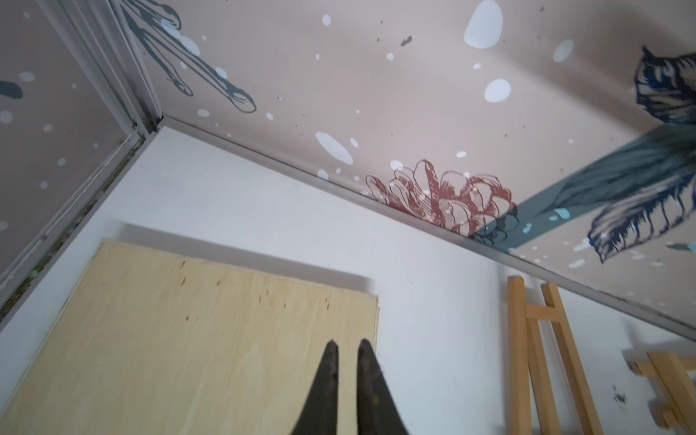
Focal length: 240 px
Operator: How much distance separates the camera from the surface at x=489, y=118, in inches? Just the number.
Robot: 10.4
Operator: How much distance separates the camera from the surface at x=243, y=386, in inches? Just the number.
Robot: 9.3
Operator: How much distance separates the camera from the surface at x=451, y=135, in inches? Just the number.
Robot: 11.4
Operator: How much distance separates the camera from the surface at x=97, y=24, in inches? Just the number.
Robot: 9.7
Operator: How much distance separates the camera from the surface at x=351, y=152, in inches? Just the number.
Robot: 13.6
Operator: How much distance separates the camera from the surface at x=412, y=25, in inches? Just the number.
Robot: 8.2
